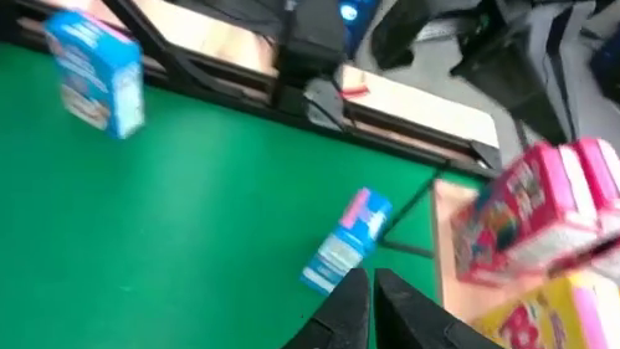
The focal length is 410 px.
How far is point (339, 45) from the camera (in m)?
0.486
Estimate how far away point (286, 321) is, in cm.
44.8
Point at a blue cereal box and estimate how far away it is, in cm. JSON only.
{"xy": [98, 56], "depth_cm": 38.7}
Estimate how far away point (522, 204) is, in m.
0.313
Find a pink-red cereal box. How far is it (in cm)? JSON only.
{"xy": [526, 224], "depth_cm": 30.2}
